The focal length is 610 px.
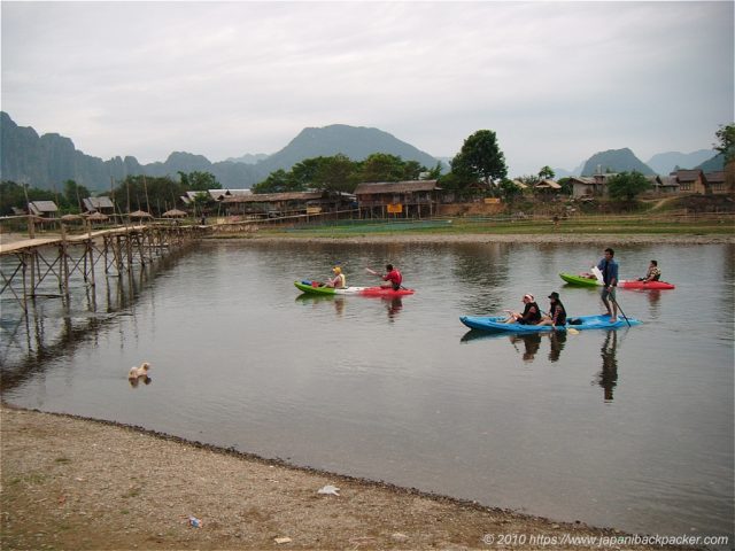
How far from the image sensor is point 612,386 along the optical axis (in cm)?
1399

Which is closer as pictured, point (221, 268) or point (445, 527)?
point (445, 527)

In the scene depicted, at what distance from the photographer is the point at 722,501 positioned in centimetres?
873

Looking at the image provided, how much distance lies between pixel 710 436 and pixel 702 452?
0.81 metres

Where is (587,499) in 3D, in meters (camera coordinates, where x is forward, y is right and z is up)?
(8.93, 3.19, -3.26)

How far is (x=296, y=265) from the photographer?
133 feet

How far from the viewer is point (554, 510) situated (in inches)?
341

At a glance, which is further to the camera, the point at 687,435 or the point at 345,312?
the point at 345,312

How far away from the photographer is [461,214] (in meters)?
73.0

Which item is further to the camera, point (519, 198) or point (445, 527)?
point (519, 198)

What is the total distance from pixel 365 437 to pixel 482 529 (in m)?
3.84

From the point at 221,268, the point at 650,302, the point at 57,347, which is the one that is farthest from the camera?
the point at 221,268

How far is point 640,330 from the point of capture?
19109mm

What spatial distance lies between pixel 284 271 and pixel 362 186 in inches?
1567

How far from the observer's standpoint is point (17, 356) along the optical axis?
60.3 feet

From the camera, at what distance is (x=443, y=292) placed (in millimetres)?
27094

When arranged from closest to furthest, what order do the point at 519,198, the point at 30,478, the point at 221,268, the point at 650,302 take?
the point at 30,478, the point at 650,302, the point at 221,268, the point at 519,198

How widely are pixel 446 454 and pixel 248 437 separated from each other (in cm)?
375

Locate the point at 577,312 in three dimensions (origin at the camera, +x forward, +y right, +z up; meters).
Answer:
(22.39, 7.63, -1.36)

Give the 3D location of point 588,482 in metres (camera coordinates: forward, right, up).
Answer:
(9.41, 3.38, -3.17)

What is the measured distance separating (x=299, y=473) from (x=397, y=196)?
216 feet

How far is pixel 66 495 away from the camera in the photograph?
8711mm

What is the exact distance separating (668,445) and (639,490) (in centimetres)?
198
